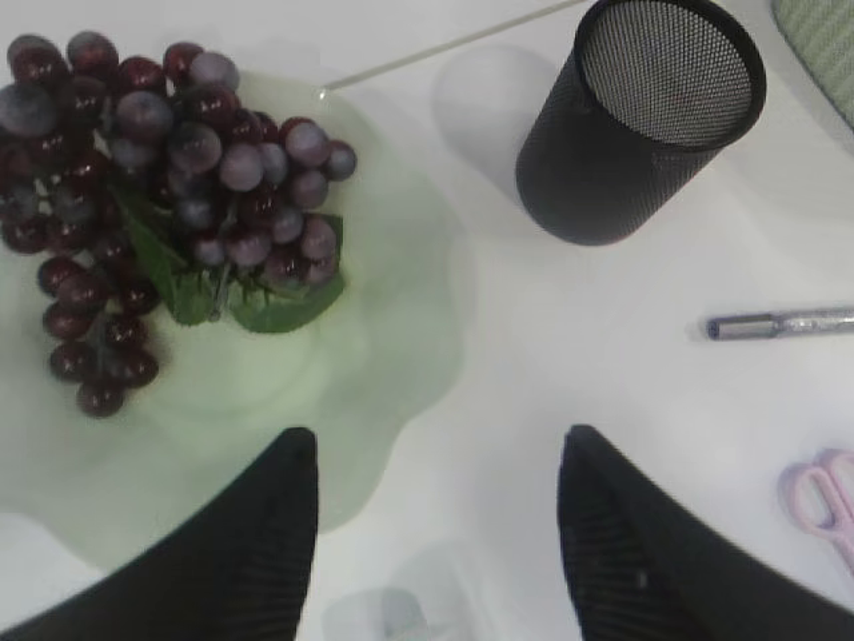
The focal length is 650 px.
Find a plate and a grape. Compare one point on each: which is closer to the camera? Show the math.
Plate: at (111, 484), depth ≈ 29.0 cm
Grape: at (28, 110), depth ≈ 22.7 cm
Comparison: 22.7 < 29.0
Closer to the camera: grape
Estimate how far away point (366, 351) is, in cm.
32.4
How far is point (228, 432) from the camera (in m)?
0.301
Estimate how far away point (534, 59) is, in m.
0.393
